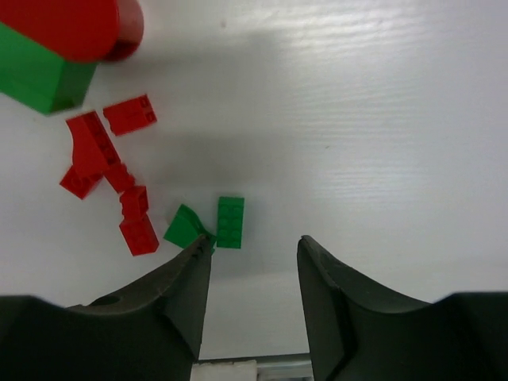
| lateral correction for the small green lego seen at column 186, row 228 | left |
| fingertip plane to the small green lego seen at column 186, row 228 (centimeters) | 3 |
